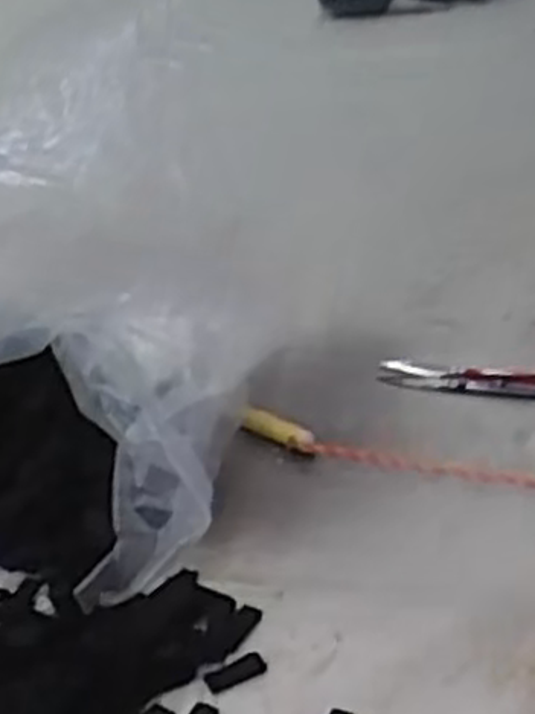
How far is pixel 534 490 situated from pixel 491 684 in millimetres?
133

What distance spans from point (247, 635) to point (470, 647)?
0.312 ft

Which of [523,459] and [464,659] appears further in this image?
[523,459]

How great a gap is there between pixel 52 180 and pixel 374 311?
229 millimetres

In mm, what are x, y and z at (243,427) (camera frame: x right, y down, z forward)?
(-13, 39, 611)

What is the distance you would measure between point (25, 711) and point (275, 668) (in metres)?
0.107

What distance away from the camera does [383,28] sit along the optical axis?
116.4cm

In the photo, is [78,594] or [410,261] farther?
[410,261]

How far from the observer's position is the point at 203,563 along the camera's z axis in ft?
1.704

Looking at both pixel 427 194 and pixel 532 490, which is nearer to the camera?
pixel 532 490

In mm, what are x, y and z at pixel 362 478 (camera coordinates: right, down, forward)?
(49, 63, 573)

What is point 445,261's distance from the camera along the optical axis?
2.503 ft

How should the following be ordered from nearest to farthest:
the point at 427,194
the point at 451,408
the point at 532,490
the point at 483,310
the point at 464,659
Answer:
the point at 464,659 → the point at 532,490 → the point at 451,408 → the point at 483,310 → the point at 427,194

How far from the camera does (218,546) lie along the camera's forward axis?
53.5 cm

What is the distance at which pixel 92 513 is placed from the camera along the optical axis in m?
0.514

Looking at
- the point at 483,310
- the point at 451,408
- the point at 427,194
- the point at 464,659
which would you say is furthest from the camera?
the point at 427,194

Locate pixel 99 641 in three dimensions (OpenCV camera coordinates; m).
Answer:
(-0.071, 0.120, 0.459)

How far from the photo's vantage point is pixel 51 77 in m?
0.660

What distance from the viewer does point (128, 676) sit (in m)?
0.443

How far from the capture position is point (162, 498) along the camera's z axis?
539mm

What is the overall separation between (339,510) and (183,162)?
21.9 centimetres

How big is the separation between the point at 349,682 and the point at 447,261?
0.380 m

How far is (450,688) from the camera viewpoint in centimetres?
44.4
